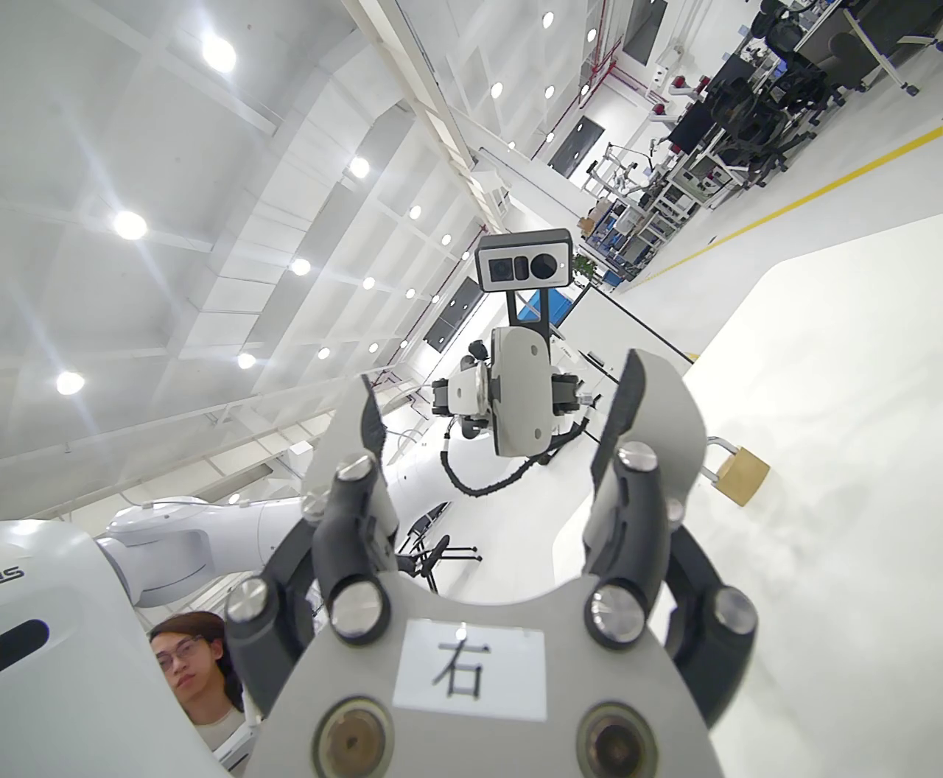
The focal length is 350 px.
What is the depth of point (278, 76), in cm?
234.8
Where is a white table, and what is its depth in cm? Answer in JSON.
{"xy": [832, 414], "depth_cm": 27.0}
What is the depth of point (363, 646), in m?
0.053
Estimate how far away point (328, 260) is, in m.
3.955
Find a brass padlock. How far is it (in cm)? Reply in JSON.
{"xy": [742, 476], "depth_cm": 29.7}
